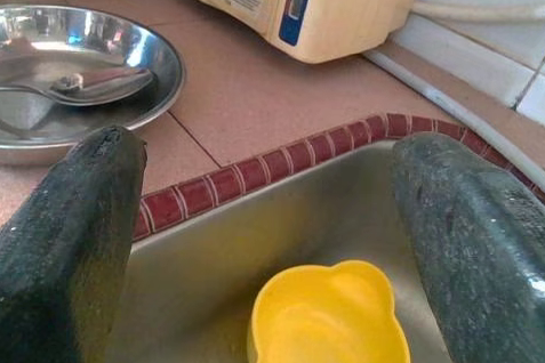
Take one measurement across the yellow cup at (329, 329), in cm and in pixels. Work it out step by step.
Physical size ≈ 10.9 cm
Opposite edges: (248, 329), (402, 329)
Size in the image = 402 - 248 = 154 px
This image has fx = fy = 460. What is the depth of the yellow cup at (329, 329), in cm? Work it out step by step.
Depth = focal length × physical size / size in the image = 460 × 10.9 / 154 = 32.6 cm
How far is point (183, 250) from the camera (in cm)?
25.0
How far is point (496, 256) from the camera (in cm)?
6.3
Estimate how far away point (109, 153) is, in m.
0.084
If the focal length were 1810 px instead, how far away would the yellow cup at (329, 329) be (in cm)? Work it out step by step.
Depth = focal length × physical size / size in the image = 1810 × 10.9 / 154 = 128.1 cm
